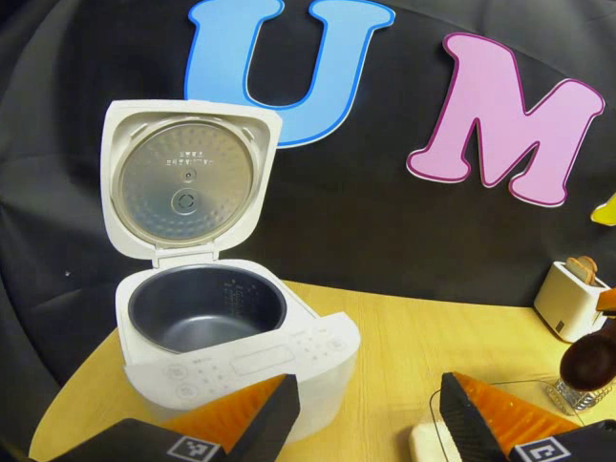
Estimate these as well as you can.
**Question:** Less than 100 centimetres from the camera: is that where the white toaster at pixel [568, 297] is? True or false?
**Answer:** True

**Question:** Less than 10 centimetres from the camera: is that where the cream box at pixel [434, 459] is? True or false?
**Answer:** False

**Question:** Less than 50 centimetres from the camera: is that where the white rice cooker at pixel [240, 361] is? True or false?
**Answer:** True

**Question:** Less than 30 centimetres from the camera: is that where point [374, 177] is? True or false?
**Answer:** False

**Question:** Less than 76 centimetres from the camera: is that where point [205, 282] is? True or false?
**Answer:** True

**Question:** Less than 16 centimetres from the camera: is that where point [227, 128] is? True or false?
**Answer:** False

